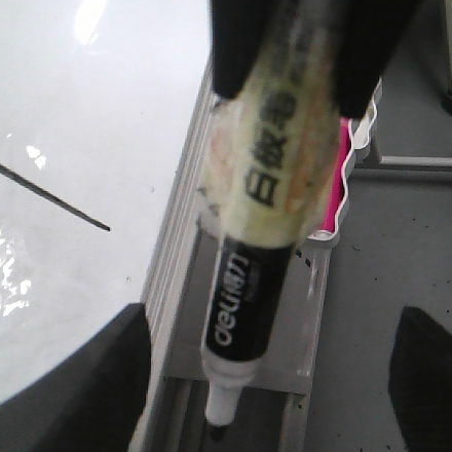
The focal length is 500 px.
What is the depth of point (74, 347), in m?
0.214
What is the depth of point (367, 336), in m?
1.007
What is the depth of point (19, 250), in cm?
20.9
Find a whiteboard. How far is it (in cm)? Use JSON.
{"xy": [73, 69], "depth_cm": 23.4}
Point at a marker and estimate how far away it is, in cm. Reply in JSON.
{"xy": [274, 146], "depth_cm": 8.7}
